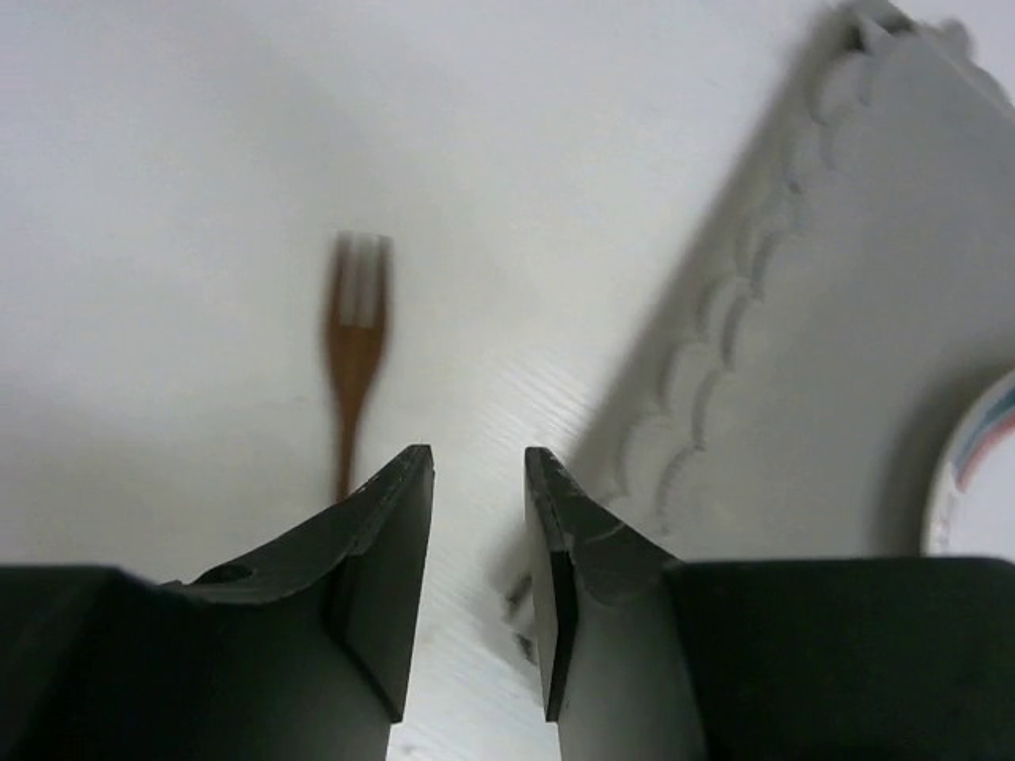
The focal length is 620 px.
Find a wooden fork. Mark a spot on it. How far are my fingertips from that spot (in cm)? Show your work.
Where the fingertips would meet: pixel (487, 457), depth ≈ 14.9 cm
Wooden fork: pixel (356, 357), depth ≈ 22.5 cm
Ahead = object depth - fingertip depth = 22.5 - 14.9 = 7.6 cm
Right of the fingertips ≈ -5.1 cm
Down from the fingertips ≈ -2.8 cm
Distance = √(ahead² + right² + down²) = √(7.6² + (-5.1)² + (-2.8)²) = 9.6 cm
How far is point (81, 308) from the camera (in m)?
0.207
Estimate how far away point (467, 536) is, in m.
0.227
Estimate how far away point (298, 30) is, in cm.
23.8
